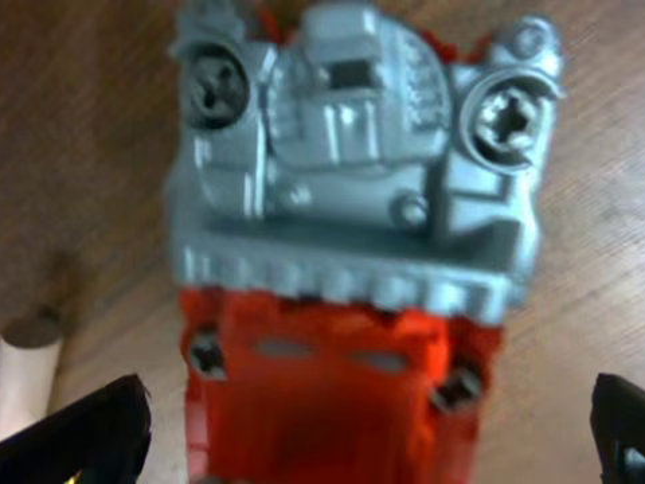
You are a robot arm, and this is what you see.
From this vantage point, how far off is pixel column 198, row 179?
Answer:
Approx. 6.4 cm.
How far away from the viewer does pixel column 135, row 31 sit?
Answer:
Approx. 11.7 cm.
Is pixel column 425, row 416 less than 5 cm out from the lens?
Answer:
No.
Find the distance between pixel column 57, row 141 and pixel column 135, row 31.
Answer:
Approx. 4.0 cm.
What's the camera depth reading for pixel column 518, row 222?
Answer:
Approx. 5.9 cm.
